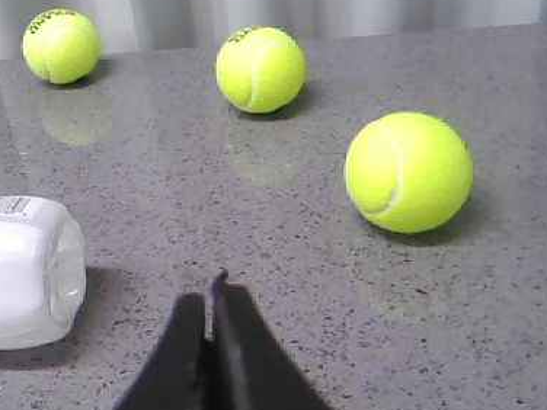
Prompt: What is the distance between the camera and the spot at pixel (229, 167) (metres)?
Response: 0.487m

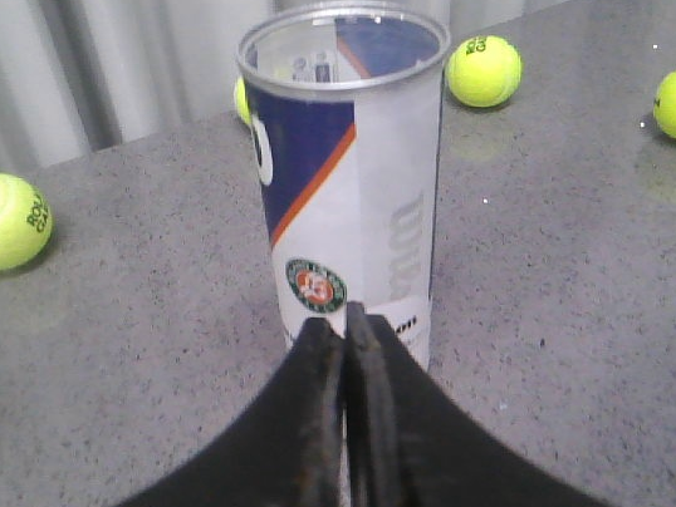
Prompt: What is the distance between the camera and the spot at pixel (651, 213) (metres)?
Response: 0.443m

